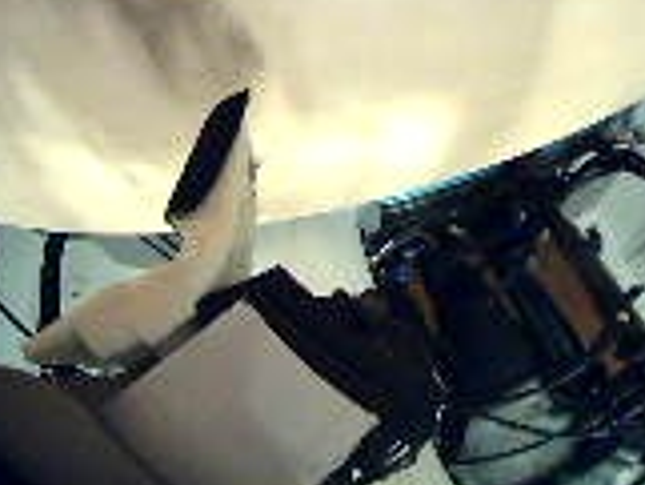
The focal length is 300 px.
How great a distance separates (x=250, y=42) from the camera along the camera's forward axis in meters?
0.08

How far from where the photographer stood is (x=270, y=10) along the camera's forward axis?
0.07 m

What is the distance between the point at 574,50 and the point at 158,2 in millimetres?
181

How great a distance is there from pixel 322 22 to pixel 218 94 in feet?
0.14

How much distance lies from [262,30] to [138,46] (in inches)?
1.57

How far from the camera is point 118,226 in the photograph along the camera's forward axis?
0.17m

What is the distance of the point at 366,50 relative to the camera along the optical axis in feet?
0.27

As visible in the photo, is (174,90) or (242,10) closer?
(242,10)

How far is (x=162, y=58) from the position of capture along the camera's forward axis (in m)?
0.08

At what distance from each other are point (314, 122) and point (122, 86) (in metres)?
0.07

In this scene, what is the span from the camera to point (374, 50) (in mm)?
84

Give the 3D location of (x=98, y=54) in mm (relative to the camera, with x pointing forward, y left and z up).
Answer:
(73, 74, 46)

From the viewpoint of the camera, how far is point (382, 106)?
108 mm

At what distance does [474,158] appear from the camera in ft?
0.52

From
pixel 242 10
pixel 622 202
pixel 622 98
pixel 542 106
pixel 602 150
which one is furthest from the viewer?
pixel 622 202

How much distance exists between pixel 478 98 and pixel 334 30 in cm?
7.8

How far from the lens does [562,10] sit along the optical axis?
0.08 m

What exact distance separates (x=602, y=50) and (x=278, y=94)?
0.577 ft

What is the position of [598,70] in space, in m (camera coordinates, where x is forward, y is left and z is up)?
(0.117, -0.164, 0.074)

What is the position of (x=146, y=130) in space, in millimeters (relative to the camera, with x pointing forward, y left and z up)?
(104, 67, 33)

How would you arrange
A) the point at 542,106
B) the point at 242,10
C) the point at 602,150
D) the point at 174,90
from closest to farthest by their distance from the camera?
the point at 242,10 < the point at 174,90 < the point at 542,106 < the point at 602,150

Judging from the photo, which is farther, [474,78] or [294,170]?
[294,170]

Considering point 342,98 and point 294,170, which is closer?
point 342,98
